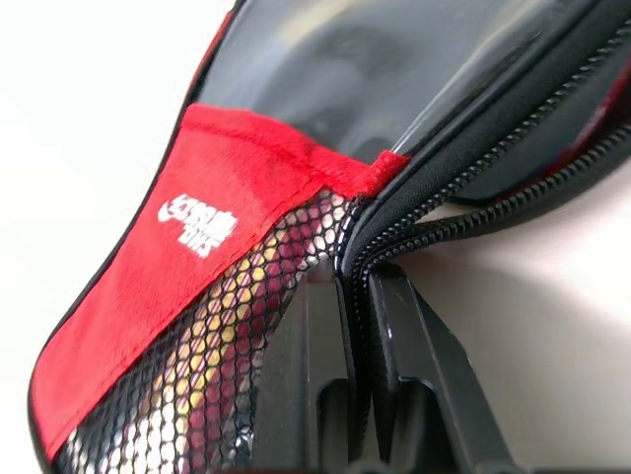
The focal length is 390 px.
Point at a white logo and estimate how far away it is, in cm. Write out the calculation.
Location: (198, 226)
Opposite edges: (179, 242), (207, 205)
Size in pixels = sqrt((207 - 179)^2 + (242 - 205)^2) = 46 px
Actual size: about 1.4 cm
Depth = focal length * actual size / size in pixels = 390 * 1.4 / 46 = 11.9 cm
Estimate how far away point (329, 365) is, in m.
0.062
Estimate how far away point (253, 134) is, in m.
0.116
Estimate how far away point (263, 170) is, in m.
0.109
